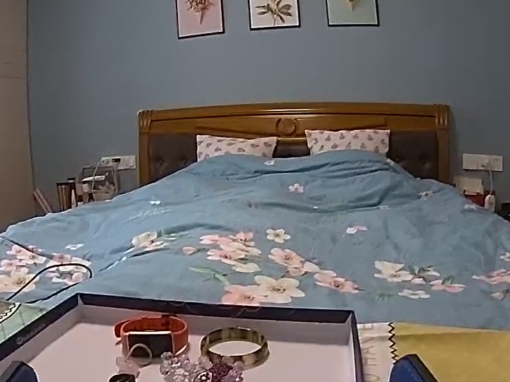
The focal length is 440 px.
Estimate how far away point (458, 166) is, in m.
2.133
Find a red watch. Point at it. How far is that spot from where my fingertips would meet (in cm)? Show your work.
Where the fingertips would meet: at (214, 363), depth ≈ 12.9 cm
Red watch: at (156, 333), depth ≈ 38.3 cm
Forward = object depth - fingertip depth = 38.3 - 12.9 = 25.4 cm
Right of the fingertips ≈ -5.0 cm
Down from the fingertips ≈ 4.4 cm
Distance = sqrt(forward^2 + right^2 + down^2) = sqrt(25.4^2 + (-5.0)^2 + 4.4^2) = 26.3 cm
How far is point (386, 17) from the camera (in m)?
2.057
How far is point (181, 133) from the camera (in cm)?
249.2
